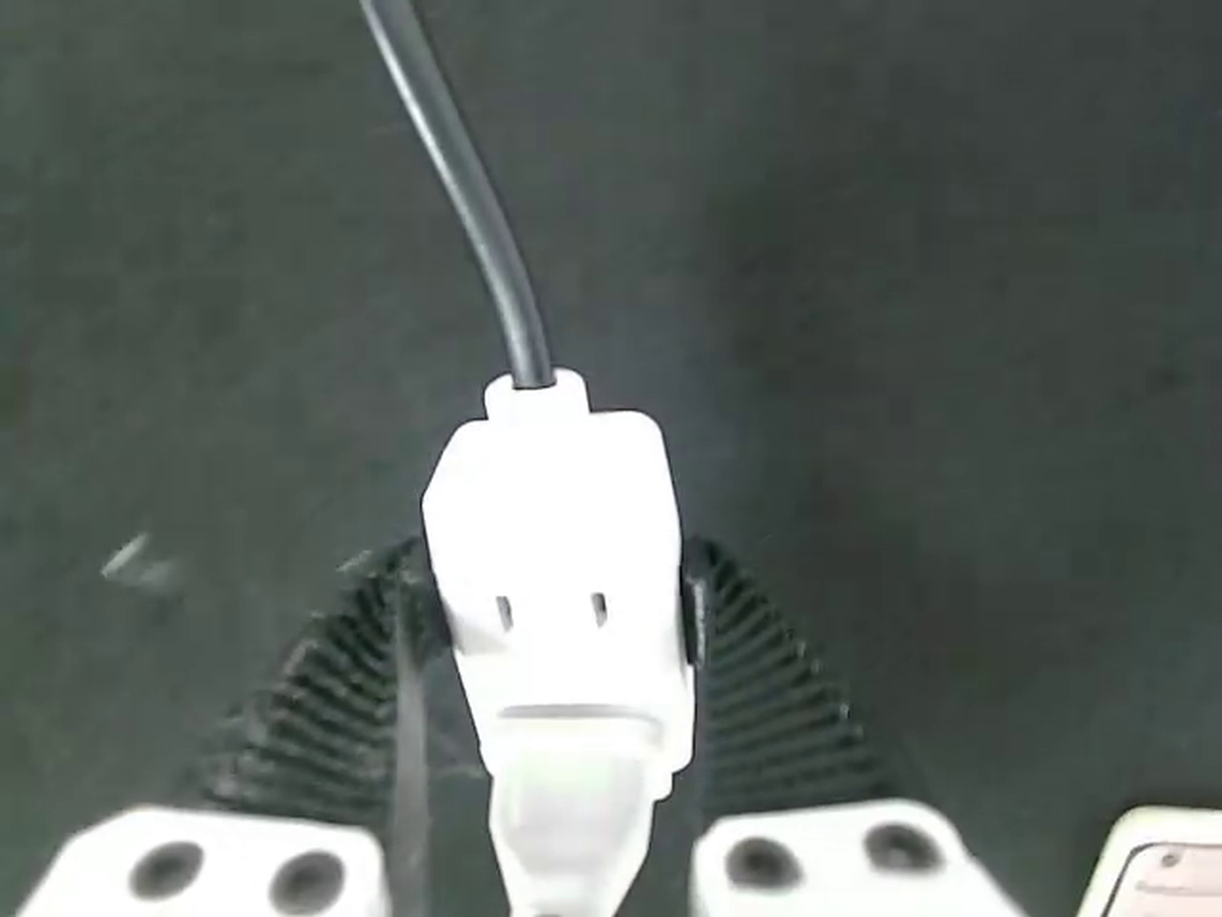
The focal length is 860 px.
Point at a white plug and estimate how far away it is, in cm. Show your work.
Position in the image: (548, 501)
Edges: (457, 662), (681, 625)
Size in the image = √((681 - 457)² + (662 - 625)²) = 227 px
True size ≈ 3.2 cm
Distance = focal length · true size / size in the image = 860 · 3.2 / 227 = 12.1 cm
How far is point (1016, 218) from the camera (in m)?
0.172
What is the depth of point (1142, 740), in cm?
20.6
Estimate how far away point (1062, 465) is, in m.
0.185
